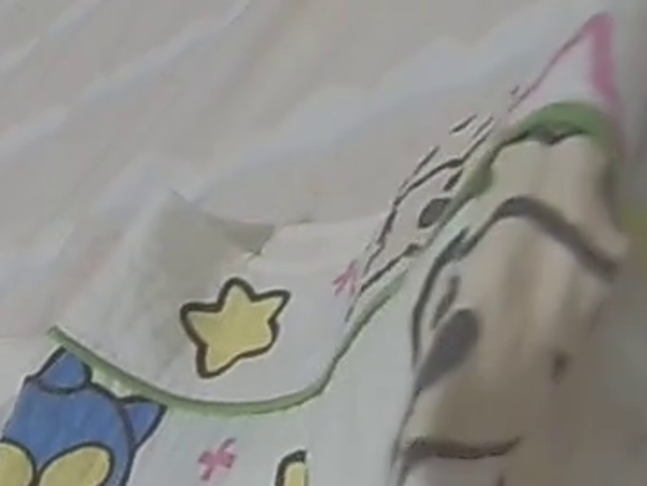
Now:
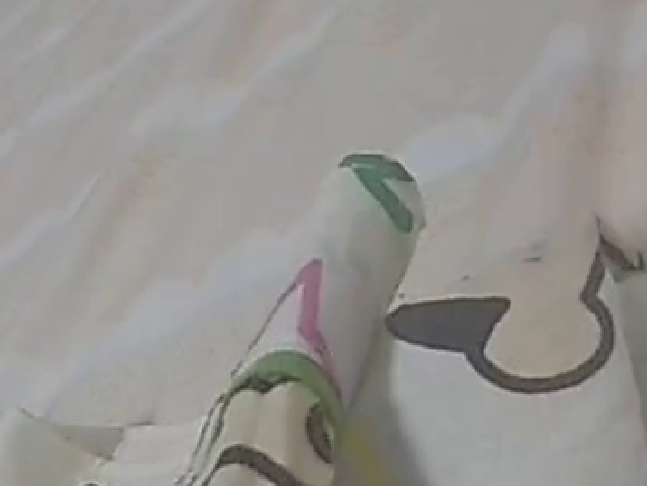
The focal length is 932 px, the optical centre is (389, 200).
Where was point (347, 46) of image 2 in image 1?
out of view
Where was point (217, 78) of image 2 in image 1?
out of view
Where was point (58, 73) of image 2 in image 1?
out of view
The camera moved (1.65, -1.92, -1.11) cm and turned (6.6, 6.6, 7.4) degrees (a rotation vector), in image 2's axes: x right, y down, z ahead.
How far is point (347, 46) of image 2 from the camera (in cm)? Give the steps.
Match in image 1: out of view, so can't triangulate
Depth by eye ≈ 24.3 cm
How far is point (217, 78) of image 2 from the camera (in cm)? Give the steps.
Match in image 1: out of view, so can't triangulate
Depth by eye ≈ 27.1 cm
